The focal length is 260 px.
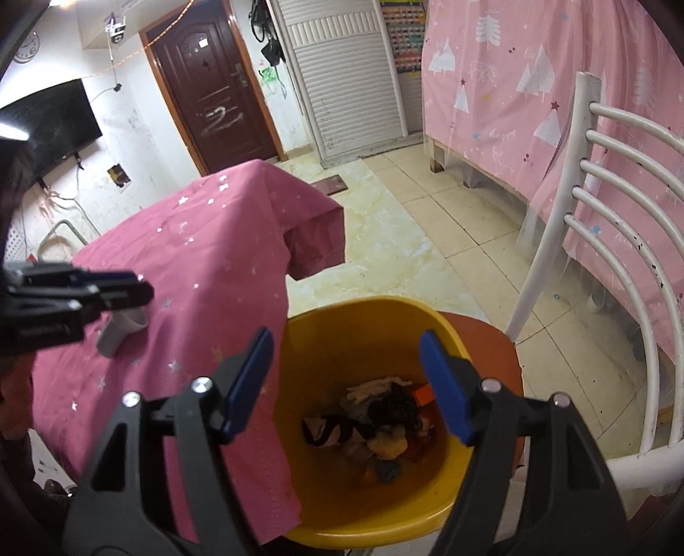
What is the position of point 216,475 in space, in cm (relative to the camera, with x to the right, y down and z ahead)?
(-2.9, 4.6, 4.0)

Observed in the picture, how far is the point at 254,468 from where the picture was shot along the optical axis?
12.6 centimetres

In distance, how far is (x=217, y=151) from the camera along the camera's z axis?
223.2 centimetres

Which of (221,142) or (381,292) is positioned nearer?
(381,292)

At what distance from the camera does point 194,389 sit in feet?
0.217

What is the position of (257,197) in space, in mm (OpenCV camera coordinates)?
(-97, -79, 269)

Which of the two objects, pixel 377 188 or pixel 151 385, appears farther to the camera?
pixel 377 188

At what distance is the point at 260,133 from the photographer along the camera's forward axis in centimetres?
225.2

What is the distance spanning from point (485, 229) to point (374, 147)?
4.065ft

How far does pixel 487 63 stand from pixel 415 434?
1345 mm

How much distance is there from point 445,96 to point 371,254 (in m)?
0.961

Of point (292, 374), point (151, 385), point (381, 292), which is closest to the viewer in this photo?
point (151, 385)

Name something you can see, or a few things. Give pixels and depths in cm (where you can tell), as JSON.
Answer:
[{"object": "colourful poster", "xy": [404, 34]}, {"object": "dark door", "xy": [220, 117], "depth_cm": 202.0}, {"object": "yellow bin", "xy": [337, 324], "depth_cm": 27.7}]

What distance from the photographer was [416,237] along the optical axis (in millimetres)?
1252

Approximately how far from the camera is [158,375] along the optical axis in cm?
11.6

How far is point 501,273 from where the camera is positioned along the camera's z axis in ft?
3.200

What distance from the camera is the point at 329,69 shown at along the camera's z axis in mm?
1485
